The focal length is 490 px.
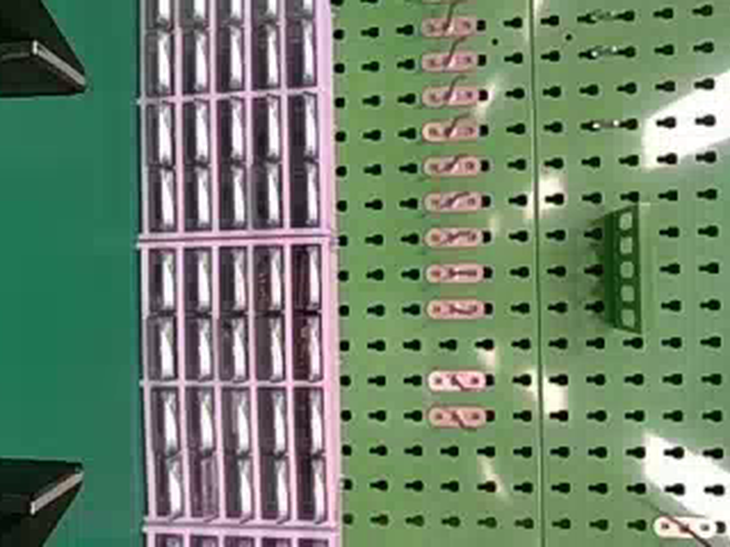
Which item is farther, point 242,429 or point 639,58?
point 639,58

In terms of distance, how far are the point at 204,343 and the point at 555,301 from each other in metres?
0.475

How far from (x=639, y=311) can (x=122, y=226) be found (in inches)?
24.90

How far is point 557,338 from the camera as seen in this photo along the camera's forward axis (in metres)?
0.705

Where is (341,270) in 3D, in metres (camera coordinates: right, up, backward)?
(-0.036, 0.005, -0.717)

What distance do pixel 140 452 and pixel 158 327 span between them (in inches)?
6.01

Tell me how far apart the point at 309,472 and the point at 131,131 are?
0.449m

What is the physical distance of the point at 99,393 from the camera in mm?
469

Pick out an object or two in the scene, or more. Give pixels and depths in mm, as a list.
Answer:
- little green plastic rack (628, 272): 661 mm

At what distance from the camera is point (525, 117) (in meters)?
0.712

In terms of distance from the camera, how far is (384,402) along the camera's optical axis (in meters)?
0.710

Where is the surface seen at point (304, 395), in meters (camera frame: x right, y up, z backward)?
(-0.070, -0.139, -0.558)

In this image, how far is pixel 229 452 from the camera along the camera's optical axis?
0.559 m

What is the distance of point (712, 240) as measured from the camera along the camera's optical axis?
70.4cm

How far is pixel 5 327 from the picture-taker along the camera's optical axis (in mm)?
343

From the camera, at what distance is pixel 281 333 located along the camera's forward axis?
1.810 feet

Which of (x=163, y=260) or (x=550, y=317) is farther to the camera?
(x=550, y=317)
